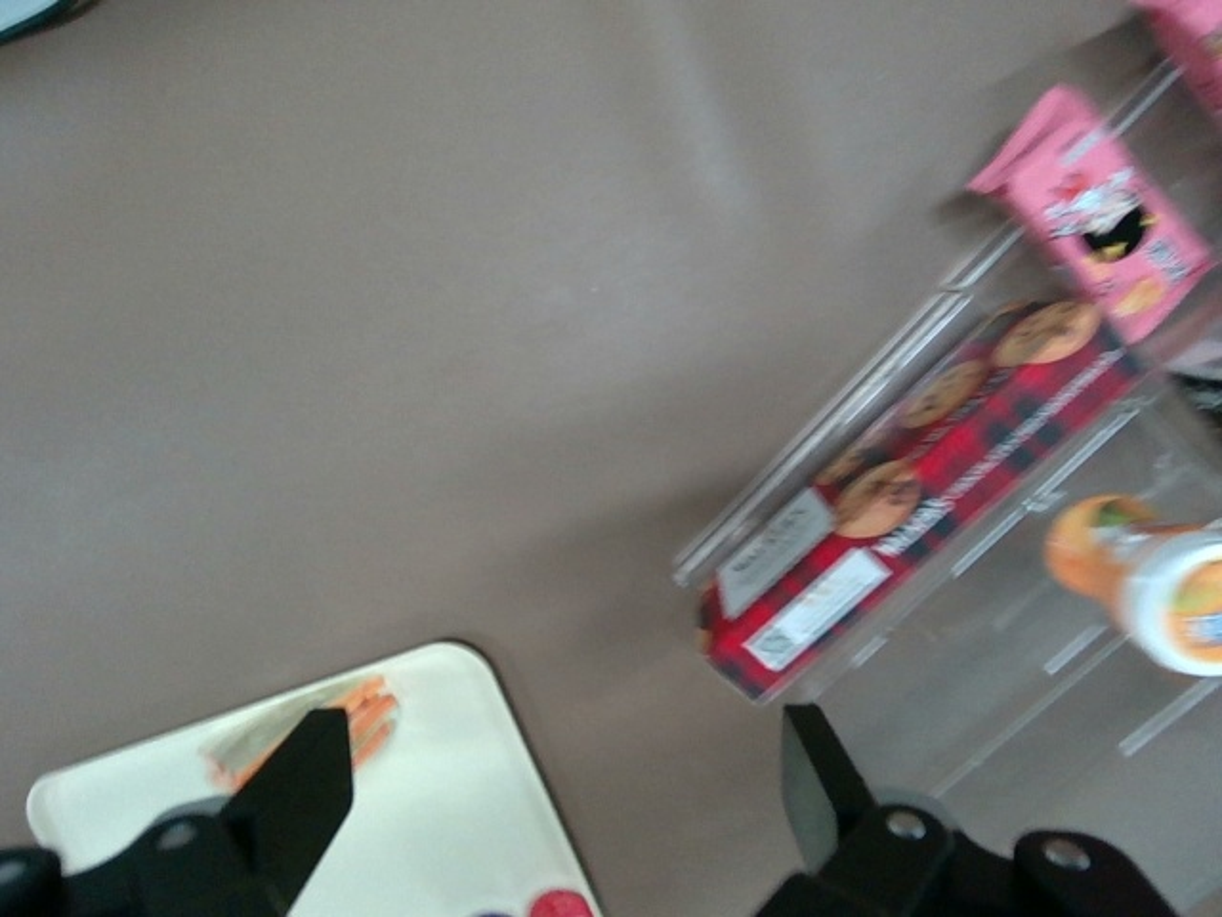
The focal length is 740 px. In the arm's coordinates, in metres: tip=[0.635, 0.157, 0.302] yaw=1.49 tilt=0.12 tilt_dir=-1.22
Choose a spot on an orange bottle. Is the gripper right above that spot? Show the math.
Orange bottle: pixel (1146, 589)
Where the gripper would land: (661, 455)
Offset right in the picture ≈ 0.197 m
Offset up in the picture ≈ -0.025 m
Picture right, in the arm's axes = (cos(yaw), sin(yaw)) = (cos(1.49), sin(1.49)) = (0.081, 0.997)
Picture up, in the arm's axes = (-sin(yaw), cos(yaw)) = (-0.997, 0.081)
Move = offset right · picture right + offset up · picture up = 0.197 · (0.081, 0.997) + (-0.025) · (-0.997, 0.081) = (0.041, 0.194) m
Goal = tip + move = (0.635, 0.157) + (0.041, 0.194) = (0.676, 0.351) m
Distance to move = √(0.041² + 0.194²) = 0.198 m
Lined up (within 0.02 m)? 0.198 ≥ 0.02, so no
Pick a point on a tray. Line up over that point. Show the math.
Tray: pixel (449, 810)
Where the gripper would land: (661, 455)
Offset right in the picture ≈ -0.154 m
Offset up in the picture ≈ -0.254 m
Picture right, in the arm's axes = (cos(yaw), sin(yaw)) = (cos(1.49), sin(1.49)) = (0.081, 0.997)
Picture up, in the arm's axes = (-sin(yaw), cos(yaw)) = (-0.997, 0.081)
Move = offset right · picture right + offset up · picture up = -0.154 · (0.081, 0.997) + (-0.254) · (-0.997, 0.081) = (0.241, -0.174) m
Goal = tip + move = (0.635, 0.157) + (0.241, -0.174) = (0.876, -0.017) m
Distance to move = √(0.241² + (-0.174)²) = 0.297 m
Already lined up (within 0.02 m)? 0.297 ≥ 0.02, so no
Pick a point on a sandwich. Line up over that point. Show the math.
Sandwich: pixel (365, 700)
Where the gripper would land: (661, 455)
Offset right in the picture ≈ -0.206 m
Offset up in the picture ≈ -0.169 m
Picture right, in the arm's axes = (cos(yaw), sin(yaw)) = (cos(1.49), sin(1.49)) = (0.081, 0.997)
Picture up, in the arm's axes = (-sin(yaw), cos(yaw)) = (-0.997, 0.081)
Move = offset right · picture right + offset up · picture up = -0.206 · (0.081, 0.997) + (-0.169) · (-0.997, 0.081) = (0.152, -0.219) m
Goal = tip + move = (0.635, 0.157) + (0.152, -0.219) = (0.787, -0.062) m
Distance to move = √(0.152² + (-0.219)²) = 0.267 m
Already lined up (within 0.02 m)? 0.267 ≥ 0.02, so no
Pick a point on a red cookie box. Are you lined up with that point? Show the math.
Red cookie box: pixel (917, 490)
Where the gripper would land: (661, 455)
Offset right in the picture ≈ 0.124 m
Offset up in the picture ≈ 0.002 m
Picture right, in the arm's axes = (cos(yaw), sin(yaw)) = (cos(1.49), sin(1.49)) = (0.081, 0.997)
Picture up, in the arm's axes = (-sin(yaw), cos(yaw)) = (-0.997, 0.081)
Move = offset right · picture right + offset up · picture up = 0.124 · (0.081, 0.997) + 0.002 · (-0.997, 0.081) = (0.008, 0.124) m
Goal = tip + move = (0.635, 0.157) + (0.008, 0.124) = (0.643, 0.281) m
Distance to move = √(0.008² + 0.124²) = 0.124 m
Lined up (within 0.02 m)? 0.124 ≥ 0.02, so no
